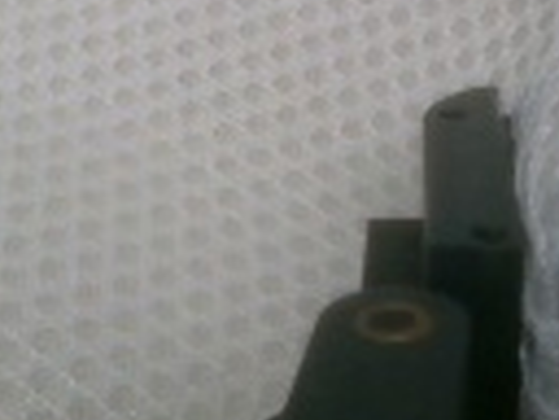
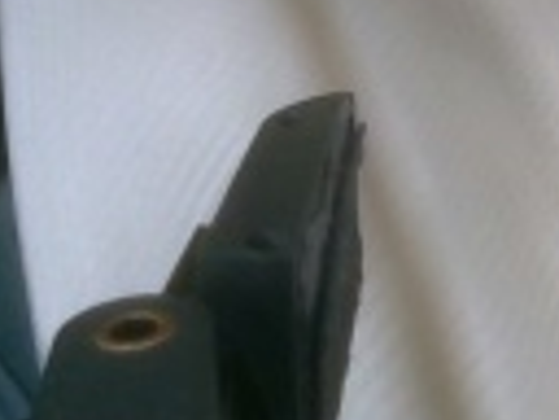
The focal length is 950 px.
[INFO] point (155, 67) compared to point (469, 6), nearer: point (469, 6)
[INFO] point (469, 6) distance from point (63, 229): 14.0 cm
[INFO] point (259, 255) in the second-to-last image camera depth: 11.4 cm
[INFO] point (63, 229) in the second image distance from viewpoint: 30.4 cm
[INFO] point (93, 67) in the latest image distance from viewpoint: 31.9 cm
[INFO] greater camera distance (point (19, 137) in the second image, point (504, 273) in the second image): point (19, 137) in the second image
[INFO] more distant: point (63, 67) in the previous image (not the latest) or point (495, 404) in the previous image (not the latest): point (63, 67) in the previous image (not the latest)
